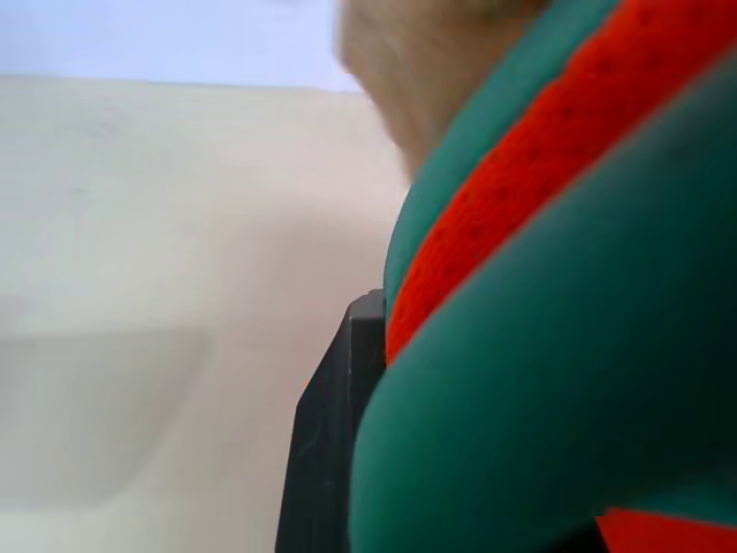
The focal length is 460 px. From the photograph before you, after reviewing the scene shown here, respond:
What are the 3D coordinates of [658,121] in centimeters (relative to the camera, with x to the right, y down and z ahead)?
(3.7, -1.9, 5.7)

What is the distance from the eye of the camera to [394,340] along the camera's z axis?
65 mm

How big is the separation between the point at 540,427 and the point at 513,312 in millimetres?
14

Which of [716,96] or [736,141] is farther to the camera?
[736,141]

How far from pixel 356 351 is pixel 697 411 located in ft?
0.148

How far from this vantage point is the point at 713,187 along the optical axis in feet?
0.177

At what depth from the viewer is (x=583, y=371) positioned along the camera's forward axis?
54 millimetres

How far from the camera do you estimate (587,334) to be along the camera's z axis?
0.178 feet

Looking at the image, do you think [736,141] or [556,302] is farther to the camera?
[736,141]

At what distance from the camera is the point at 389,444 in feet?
0.187

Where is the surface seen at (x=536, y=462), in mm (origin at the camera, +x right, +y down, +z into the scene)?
(21, 22, 54)

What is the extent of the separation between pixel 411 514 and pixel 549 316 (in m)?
0.029

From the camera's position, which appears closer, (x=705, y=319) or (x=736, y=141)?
(x=705, y=319)

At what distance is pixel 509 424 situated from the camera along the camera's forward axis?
54 millimetres

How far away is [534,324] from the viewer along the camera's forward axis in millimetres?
55

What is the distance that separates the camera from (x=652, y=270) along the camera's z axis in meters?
0.054

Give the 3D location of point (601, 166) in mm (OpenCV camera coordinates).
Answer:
(30, -14, 57)

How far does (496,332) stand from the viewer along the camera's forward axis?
55 millimetres
